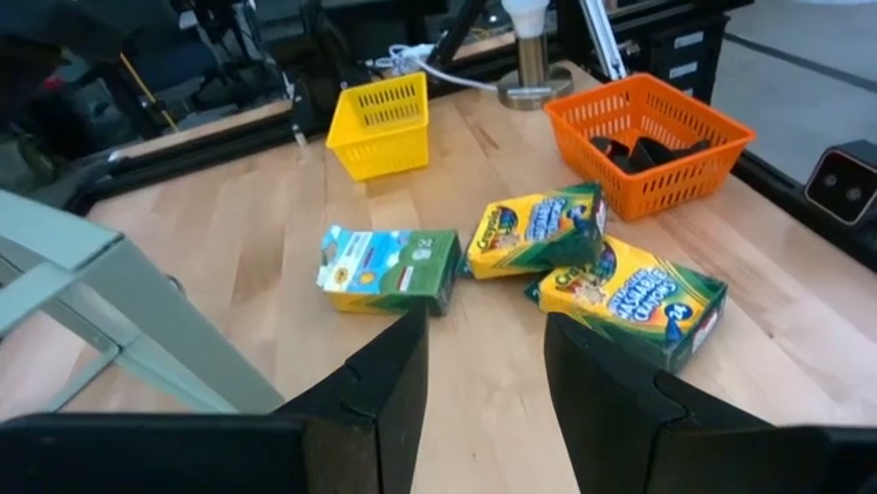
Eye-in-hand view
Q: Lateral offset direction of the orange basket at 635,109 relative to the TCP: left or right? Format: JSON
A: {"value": "right"}
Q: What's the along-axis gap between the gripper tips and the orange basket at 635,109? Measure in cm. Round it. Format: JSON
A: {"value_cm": 39}
